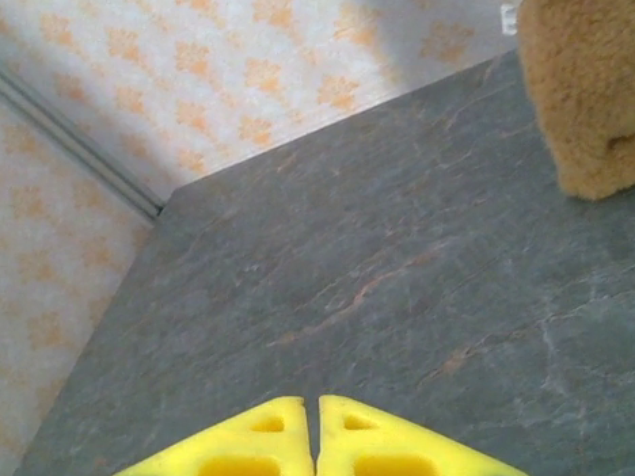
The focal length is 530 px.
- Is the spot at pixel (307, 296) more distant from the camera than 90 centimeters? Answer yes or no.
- no
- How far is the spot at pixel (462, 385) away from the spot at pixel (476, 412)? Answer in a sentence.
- Measured point to point, the spot at pixel (462, 385) and the spot at pixel (476, 412) are 2.1 centimeters apart.
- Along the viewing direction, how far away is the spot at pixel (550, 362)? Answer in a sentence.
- In this image, the depth of the spot at pixel (550, 362) is roughly 30.9 centimeters.
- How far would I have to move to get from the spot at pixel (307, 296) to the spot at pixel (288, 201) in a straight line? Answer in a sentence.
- Measured in 3D, the distance from the spot at pixel (307, 296) to the spot at pixel (288, 201) is 16.2 centimeters.
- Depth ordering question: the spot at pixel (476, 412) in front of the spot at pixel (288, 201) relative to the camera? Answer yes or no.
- yes
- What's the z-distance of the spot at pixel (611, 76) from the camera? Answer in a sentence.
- Along the camera's viewing axis, the spot at pixel (611, 76) is 27.5 centimeters out.
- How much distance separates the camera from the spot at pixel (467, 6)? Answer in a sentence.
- Seen from the camera, the spot at pixel (467, 6) lies at a depth of 50.8 centimeters.
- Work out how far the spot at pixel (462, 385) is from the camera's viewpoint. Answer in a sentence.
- The distance between the lens and the spot at pixel (462, 385) is 33.5 centimeters.
